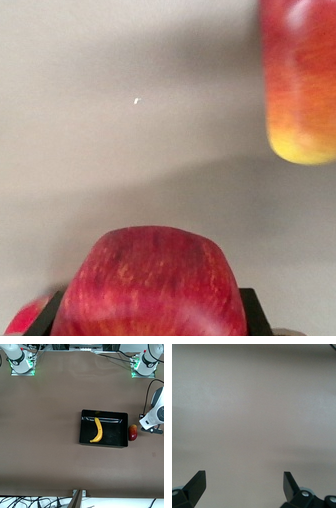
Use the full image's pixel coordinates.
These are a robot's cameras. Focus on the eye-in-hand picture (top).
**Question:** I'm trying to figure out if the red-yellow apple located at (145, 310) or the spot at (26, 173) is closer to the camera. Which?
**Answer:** red-yellow apple located at (145, 310)

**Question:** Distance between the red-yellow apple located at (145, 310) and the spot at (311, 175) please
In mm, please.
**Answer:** 156

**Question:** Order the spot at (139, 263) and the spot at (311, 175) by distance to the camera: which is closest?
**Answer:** spot at (139, 263)

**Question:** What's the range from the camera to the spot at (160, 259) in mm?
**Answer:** 128

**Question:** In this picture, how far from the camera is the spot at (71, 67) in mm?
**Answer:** 224

